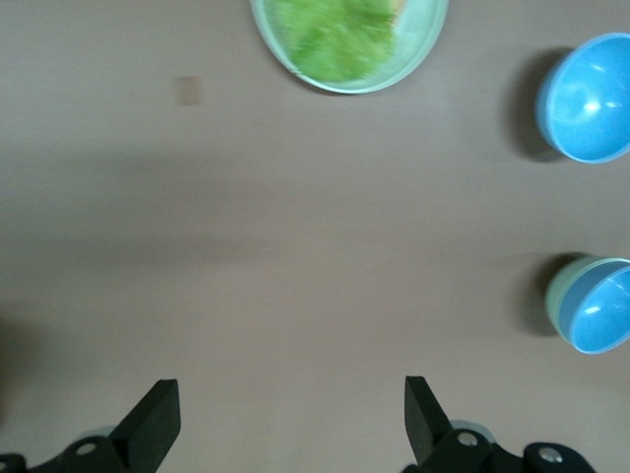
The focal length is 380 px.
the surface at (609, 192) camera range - 51.2 cm
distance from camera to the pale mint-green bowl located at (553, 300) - 51.1 cm
